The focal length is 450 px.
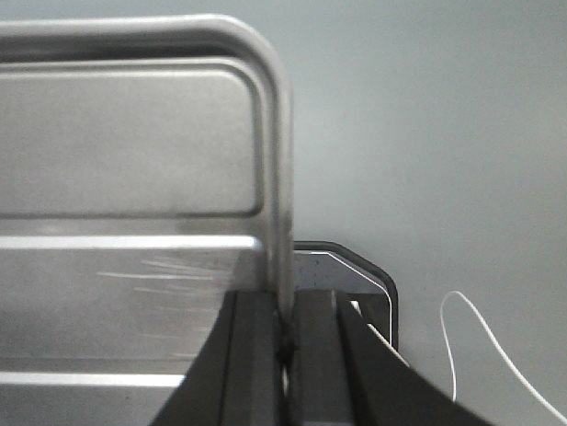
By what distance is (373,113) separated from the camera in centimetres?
93.4

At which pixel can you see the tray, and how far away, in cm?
[123, 141], 12.0 cm

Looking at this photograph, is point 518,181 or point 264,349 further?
point 518,181

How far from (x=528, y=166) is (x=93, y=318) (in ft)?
3.455

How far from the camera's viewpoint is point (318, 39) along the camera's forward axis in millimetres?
946

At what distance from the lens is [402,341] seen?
1.254 m

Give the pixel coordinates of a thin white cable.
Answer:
[492,338]

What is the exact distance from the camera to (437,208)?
91.5 centimetres

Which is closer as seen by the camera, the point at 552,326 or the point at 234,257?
the point at 234,257

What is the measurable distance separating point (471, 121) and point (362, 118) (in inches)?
8.55

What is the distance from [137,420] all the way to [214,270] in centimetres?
6.5

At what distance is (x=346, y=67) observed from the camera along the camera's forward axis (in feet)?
3.062

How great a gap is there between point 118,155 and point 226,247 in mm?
38

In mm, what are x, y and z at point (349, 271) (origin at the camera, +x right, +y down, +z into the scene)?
(146, 130, 1015)

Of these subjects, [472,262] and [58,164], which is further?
[472,262]

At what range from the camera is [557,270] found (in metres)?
1.081

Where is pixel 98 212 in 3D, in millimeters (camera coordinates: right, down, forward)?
(-51, 0, 126)

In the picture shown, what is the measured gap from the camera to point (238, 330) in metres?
0.105

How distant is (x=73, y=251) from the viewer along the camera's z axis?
0.128m
